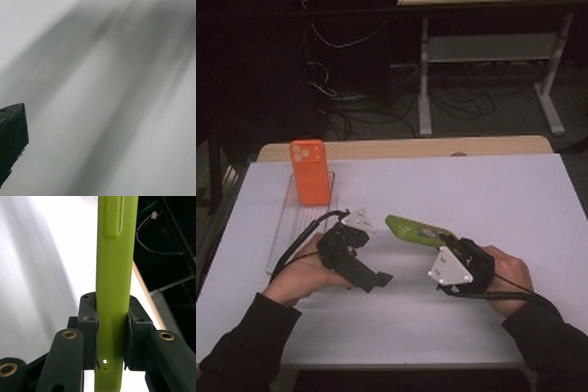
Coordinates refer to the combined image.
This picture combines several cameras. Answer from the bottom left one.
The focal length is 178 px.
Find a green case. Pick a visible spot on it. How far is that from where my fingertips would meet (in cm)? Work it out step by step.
Where the fingertips would meet: pixel (103, 307), depth ≈ 11.2 cm
Green case: pixel (113, 278), depth ≈ 7.9 cm
Ahead = object depth − fingertip depth = 7.9 − 11.2 = -3.3 cm
Right of the fingertips ≈ 0.2 cm
Down from the fingertips ≈ -1.5 cm
Straight-line distance = √(ahead² + right² + down²) = √((-3.3)² + 0.2² + (-1.5)²) = 3.6 cm
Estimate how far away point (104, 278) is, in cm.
7.9
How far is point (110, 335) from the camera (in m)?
0.085
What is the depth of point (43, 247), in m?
0.203
